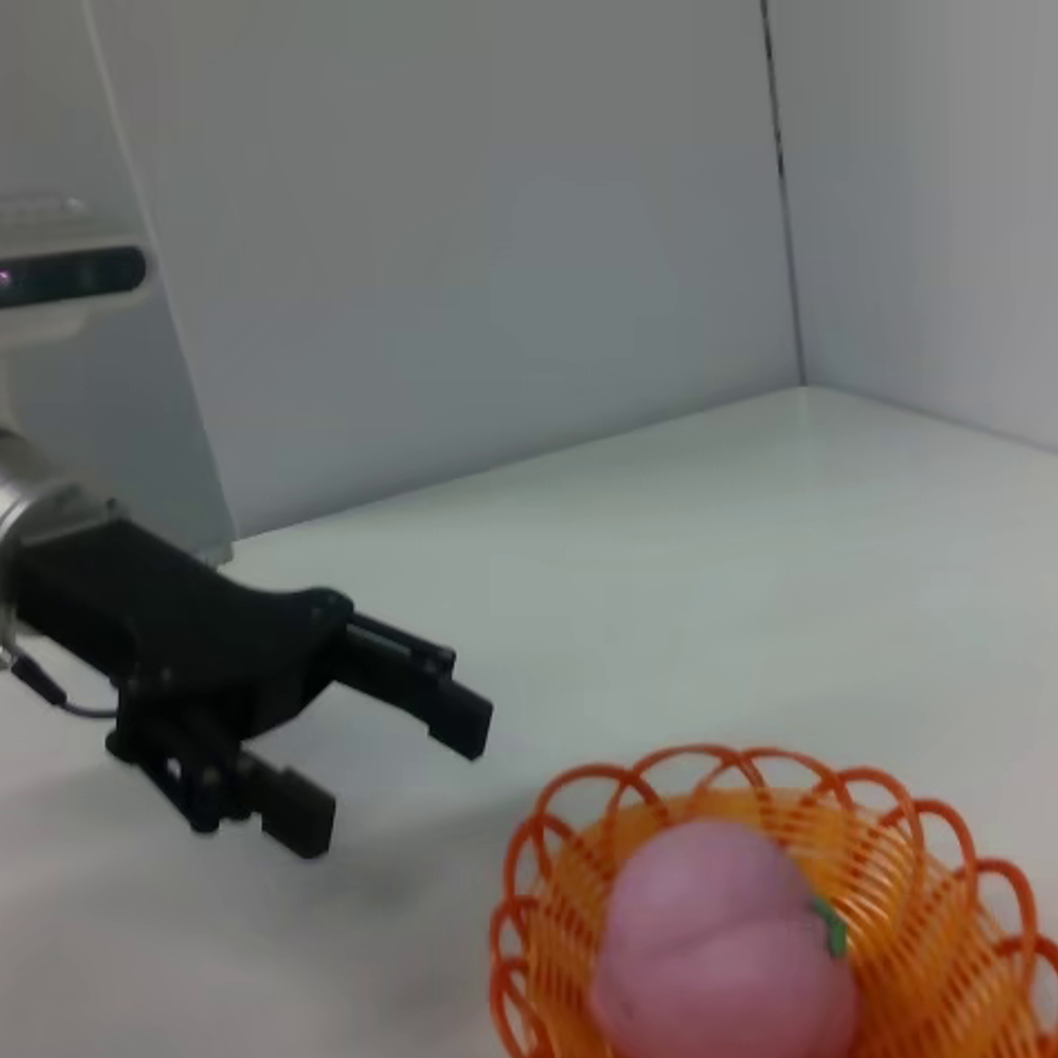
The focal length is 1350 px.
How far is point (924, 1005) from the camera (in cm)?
32.7
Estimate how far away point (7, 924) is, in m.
0.461
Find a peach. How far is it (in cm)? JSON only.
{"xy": [719, 974], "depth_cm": 29.4}
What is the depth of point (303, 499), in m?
0.860
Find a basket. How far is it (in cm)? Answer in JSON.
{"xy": [938, 884], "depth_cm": 34.5}
